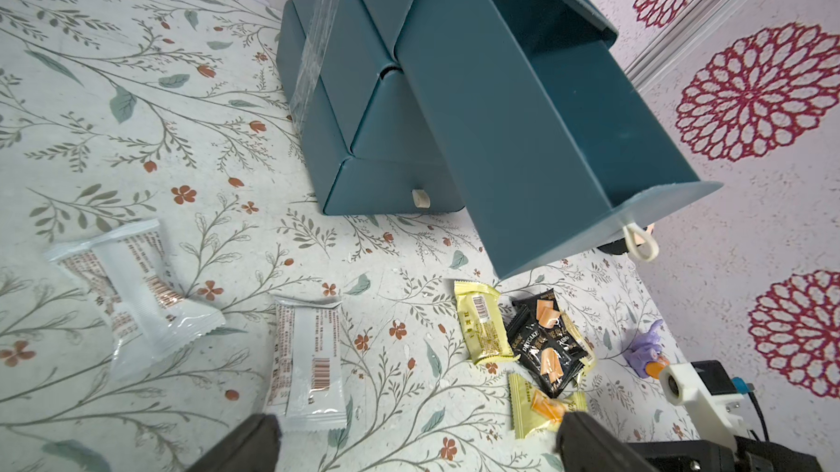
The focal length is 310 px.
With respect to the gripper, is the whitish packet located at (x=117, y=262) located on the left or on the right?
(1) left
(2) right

1

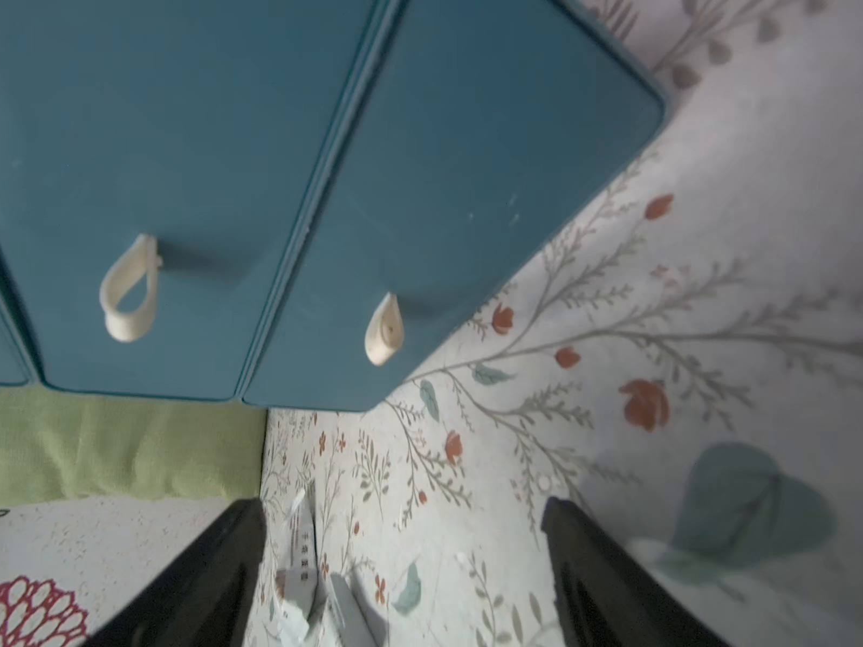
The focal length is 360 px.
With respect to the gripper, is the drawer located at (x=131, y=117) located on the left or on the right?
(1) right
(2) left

2

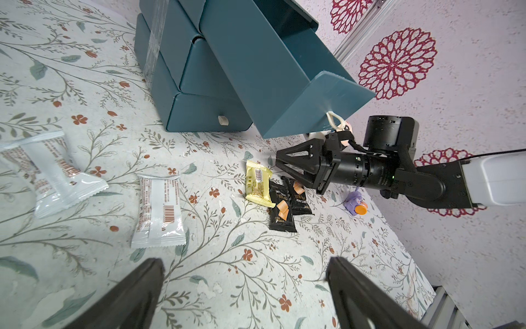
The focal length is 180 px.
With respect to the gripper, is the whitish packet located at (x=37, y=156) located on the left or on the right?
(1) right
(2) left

2

